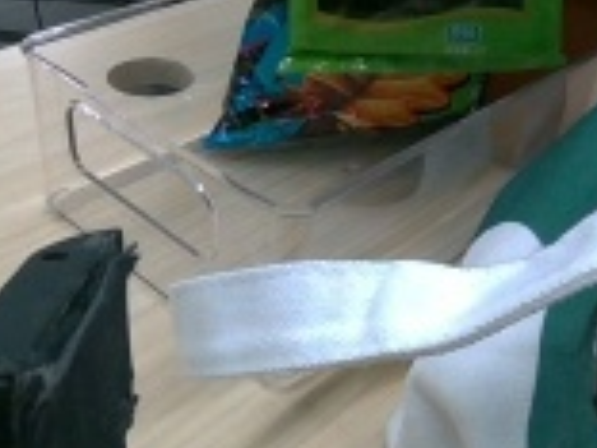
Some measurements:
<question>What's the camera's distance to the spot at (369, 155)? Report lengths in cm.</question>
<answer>42.4 cm.</answer>
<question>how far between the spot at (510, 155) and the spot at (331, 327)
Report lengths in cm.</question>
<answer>22.6 cm.</answer>
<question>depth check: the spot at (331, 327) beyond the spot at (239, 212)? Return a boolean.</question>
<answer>False</answer>
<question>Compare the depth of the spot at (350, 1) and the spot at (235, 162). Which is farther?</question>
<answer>The spot at (235, 162).</answer>
